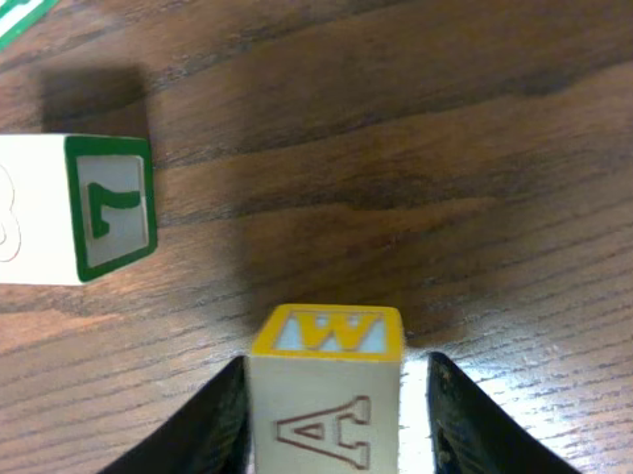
Prompt: depth from camera for the point at x=369, y=149
Response: 10.0 cm.

Prompt: Work out how far the point at x=234, y=48 is from the camera's viewpoint.
Response: 10.1 cm.

Prompt: Is the point at x=505, y=348 less than 20 cm from the camera? True or false?
Response: True.

Prompt: distance camera the point at x=450, y=336
Response: 10.4 cm.

Prompt: If I'm looking through this camera, how far away is the point at x=496, y=45?
Response: 9.2 cm.

Prompt: distance camera the point at x=376, y=57
Response: 9.6 cm.

Prompt: Using depth, how far is the point at x=234, y=48 from the point at x=376, y=57?
Response: 3.4 cm.

Prompt: The point at x=339, y=342 is how far from the camera?
Response: 8.1 cm.

